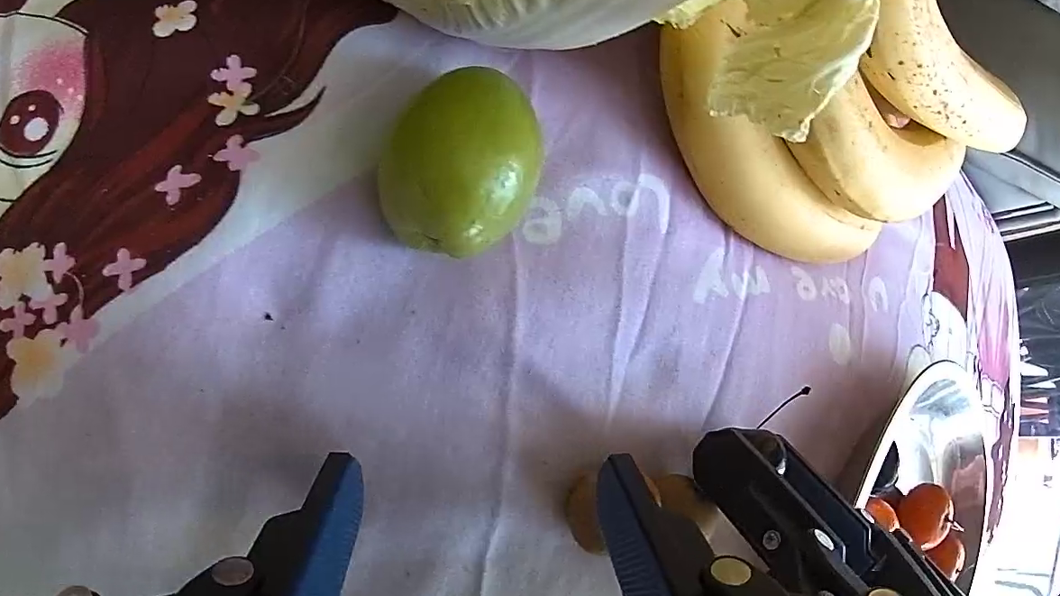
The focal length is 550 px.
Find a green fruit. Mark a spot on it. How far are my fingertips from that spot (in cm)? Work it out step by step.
Where the fingertips would meet: at (474, 468), depth ≈ 13.1 cm
Green fruit: at (461, 160), depth ≈ 11.9 cm
Ahead = object depth - fingertip depth = 11.9 - 13.1 = -1.2 cm
Right of the fingertips ≈ -0.3 cm
Down from the fingertips ≈ -7.1 cm
Straight-line distance = √(ahead² + right² + down²) = √((-1.2)² + (-0.3)² + (-7.1)²) = 7.2 cm
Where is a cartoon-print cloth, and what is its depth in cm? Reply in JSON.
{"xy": [478, 355], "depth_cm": 14.4}
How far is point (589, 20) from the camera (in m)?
0.115
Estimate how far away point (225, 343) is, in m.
0.121
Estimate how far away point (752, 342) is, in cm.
18.5
